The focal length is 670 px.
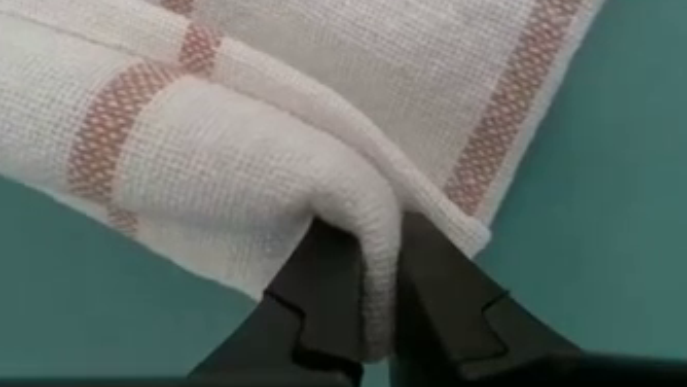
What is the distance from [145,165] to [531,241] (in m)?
0.079

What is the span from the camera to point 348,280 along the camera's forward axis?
0.081 meters

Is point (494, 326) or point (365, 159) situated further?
point (365, 159)

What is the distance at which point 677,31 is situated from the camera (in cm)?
13.0

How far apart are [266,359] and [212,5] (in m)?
0.097

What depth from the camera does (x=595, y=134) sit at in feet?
0.446

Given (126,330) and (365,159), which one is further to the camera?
(126,330)

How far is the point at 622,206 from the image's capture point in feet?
0.446

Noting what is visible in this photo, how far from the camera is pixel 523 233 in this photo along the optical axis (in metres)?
0.141

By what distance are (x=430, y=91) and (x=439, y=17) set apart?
0.015m

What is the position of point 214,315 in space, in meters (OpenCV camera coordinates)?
(-0.030, 0.028, 0.158)

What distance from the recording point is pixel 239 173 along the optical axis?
0.107m

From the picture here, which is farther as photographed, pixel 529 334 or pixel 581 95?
pixel 581 95

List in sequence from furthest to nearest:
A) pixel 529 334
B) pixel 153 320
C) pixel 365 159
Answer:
pixel 153 320 → pixel 365 159 → pixel 529 334

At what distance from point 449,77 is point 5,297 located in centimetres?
12.7

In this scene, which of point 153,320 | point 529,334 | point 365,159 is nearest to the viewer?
point 529,334

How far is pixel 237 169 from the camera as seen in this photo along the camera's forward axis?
107 millimetres

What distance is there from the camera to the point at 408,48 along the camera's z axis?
0.433 feet

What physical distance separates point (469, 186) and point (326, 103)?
0.036 metres

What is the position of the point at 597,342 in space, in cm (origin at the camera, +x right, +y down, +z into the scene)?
(5.0, 2.9, 13.9)

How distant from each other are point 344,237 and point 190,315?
0.253 ft

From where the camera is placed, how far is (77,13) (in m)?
0.137

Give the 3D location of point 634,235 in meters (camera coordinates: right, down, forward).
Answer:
(0.056, 0.008, 0.136)
